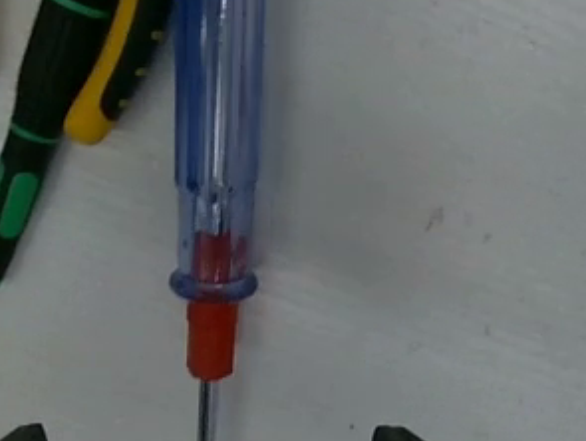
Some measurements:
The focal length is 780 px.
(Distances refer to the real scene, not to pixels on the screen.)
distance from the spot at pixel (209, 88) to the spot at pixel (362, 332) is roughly 0.081 m
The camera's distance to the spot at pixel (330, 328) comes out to 0.222 m.
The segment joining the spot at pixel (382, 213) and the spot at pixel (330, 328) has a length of 0.036 m.
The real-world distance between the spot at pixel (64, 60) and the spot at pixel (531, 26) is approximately 0.111 m.
